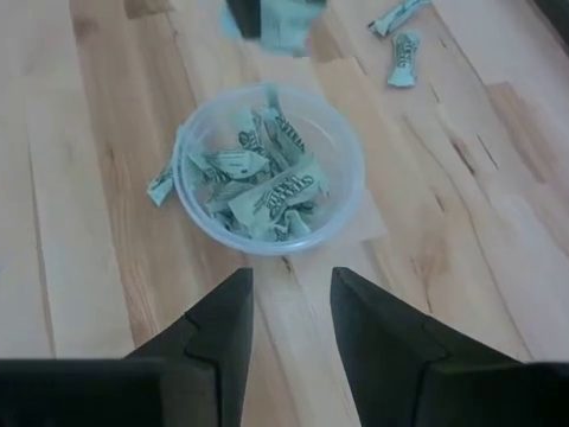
Input: Please estimate how far the spot at pixel 543,192 lies from the spot at pixel 312,183. (in metres)
Output: about 0.189 meters
Input: quick q: the spot at pixel 236,114 under 0.38 meters from the cam?
Output: yes
Input: Please determine how far apart the spot at pixel 236,114 and the spot at pixel 304,74 are. (in metres)
Output: about 0.101 meters
Input: For this image, determine the depth of the spot at pixel 312,183. (in metres)
Output: about 0.214 meters
Input: what is the distance from camera to the spot at pixel 392,186 minus the distance to the spot at pixel 14,323
(in metres)
Output: about 0.065 meters
Input: If you measured from the camera, how much farther would the spot at pixel 543,192 be than the spot at pixel 362,284 in metres?
Output: about 0.196 meters
Input: Please tell me the depth of the spot at pixel 304,74 as seen from the camera. (in metres)
Output: about 0.307 meters
